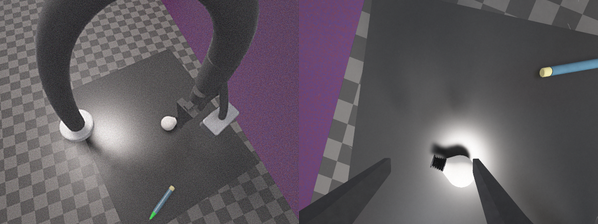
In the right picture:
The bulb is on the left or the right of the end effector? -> My answer: right.
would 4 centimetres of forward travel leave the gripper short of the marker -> Yes
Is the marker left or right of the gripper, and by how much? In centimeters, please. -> Approximately 16.1 centimetres right.
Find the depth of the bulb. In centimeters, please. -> Depth: 15.6 centimetres.
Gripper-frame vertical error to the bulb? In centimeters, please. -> Offset is 2.7 centimetres down.
